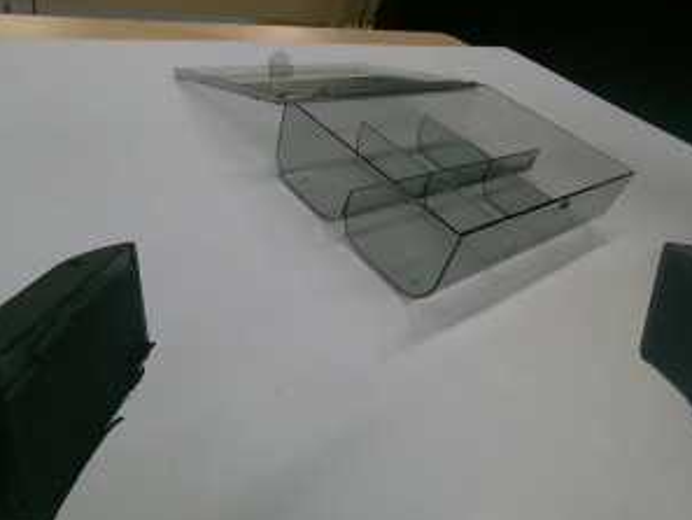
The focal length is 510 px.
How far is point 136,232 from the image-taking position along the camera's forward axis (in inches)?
8.62

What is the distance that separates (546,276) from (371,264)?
0.343ft

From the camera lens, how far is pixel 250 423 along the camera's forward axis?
16.5cm

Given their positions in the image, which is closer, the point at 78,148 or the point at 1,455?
the point at 1,455

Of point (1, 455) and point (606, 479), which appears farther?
point (606, 479)

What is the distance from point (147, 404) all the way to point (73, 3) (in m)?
1.522

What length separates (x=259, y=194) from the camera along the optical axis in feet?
0.871

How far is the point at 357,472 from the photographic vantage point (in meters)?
0.163

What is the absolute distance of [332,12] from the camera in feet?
5.968

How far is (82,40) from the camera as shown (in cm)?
35.1

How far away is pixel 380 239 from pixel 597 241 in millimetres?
172

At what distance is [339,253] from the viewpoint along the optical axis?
0.807 ft

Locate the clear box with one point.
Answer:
[441, 180]

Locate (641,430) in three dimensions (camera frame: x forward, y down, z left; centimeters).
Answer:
(21.1, 7.0, -12.2)

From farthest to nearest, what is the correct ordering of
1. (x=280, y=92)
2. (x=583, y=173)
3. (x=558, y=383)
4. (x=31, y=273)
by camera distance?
(x=280, y=92), (x=583, y=173), (x=558, y=383), (x=31, y=273)

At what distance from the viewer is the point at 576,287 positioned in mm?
279

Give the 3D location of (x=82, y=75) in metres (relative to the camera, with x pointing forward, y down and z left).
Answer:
(0.311, -0.116, 0.165)

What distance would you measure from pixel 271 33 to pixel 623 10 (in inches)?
34.42
